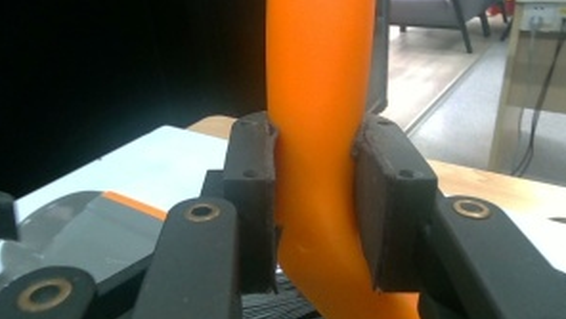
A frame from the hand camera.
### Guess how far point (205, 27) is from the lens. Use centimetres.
Approximately 147.9 cm.

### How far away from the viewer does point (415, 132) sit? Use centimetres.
Approximately 201.3 cm.

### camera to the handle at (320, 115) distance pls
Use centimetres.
Approximately 9.2 cm.

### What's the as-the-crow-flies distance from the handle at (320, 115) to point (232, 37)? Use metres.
Approximately 1.483 m.

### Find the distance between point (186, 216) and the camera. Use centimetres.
Approximately 7.0 cm.

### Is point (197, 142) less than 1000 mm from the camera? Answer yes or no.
Yes.

